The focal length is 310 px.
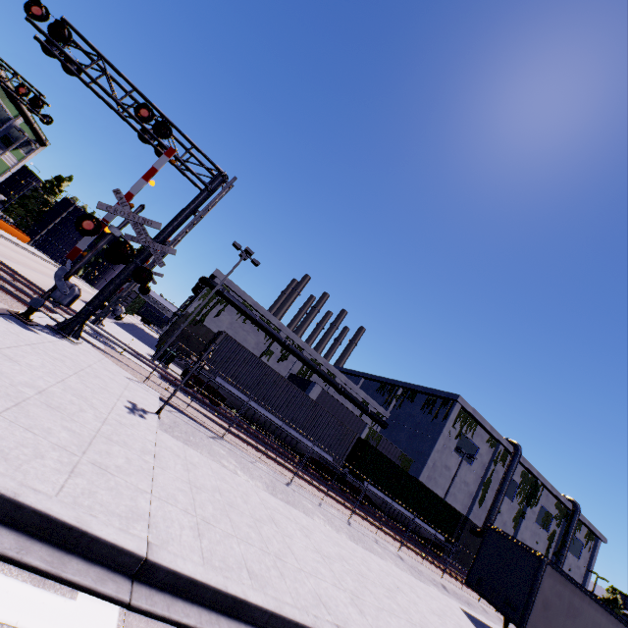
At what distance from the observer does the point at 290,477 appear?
15.7 m

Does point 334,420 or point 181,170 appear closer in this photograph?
point 181,170

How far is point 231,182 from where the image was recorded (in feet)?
44.6

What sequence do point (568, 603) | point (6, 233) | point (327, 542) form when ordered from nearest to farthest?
point (327, 542) < point (568, 603) < point (6, 233)

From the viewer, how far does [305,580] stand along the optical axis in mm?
6086

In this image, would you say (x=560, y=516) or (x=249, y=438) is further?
(x=560, y=516)

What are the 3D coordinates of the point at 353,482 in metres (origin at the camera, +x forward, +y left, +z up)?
(22.61, -2.86, -12.12)

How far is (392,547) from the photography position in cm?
1798

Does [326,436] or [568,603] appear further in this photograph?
[326,436]

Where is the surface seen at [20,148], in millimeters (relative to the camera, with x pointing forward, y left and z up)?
(47781, 44720, 25160)

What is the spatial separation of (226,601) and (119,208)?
11240 mm

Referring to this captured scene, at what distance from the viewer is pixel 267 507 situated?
28.3 feet

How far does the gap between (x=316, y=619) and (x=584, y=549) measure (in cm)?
6903

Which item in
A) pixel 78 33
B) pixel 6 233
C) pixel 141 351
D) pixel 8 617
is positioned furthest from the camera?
pixel 6 233

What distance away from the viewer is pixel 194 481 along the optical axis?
22.7ft

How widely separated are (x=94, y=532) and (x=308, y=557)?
5.39 metres

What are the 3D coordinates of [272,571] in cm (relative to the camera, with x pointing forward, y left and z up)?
(553, 73, -453)

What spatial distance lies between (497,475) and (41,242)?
91860mm

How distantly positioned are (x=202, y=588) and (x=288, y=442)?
57.1 ft

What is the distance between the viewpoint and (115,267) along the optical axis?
75812mm

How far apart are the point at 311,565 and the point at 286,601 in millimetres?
2388

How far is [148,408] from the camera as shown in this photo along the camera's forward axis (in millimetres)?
9844

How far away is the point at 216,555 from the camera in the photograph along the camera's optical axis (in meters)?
4.81
